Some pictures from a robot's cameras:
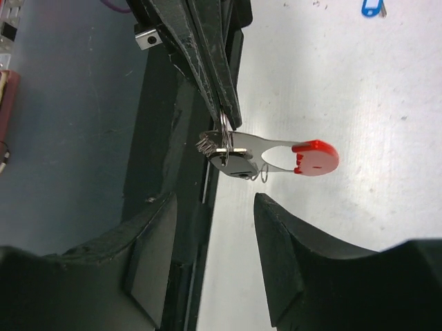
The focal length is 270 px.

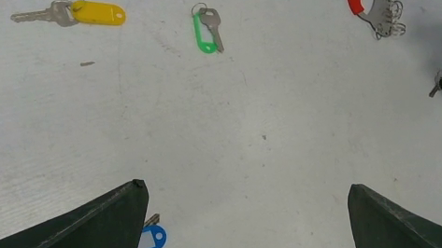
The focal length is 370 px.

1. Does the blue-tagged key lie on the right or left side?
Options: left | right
left
